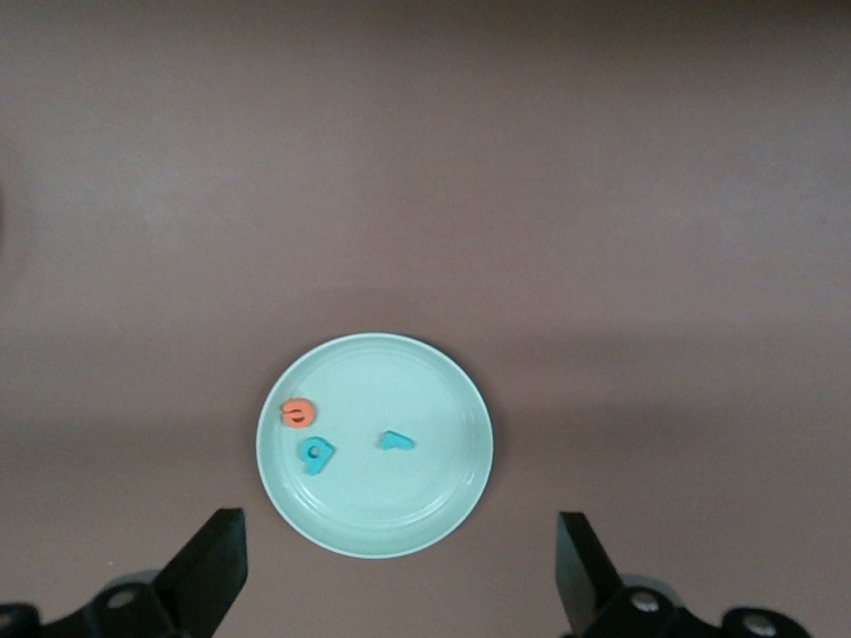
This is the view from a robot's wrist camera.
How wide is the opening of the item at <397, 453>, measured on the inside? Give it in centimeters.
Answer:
18.9
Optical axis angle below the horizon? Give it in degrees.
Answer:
83
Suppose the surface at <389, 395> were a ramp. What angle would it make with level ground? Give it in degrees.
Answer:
1
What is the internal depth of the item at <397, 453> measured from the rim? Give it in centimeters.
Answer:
2.0
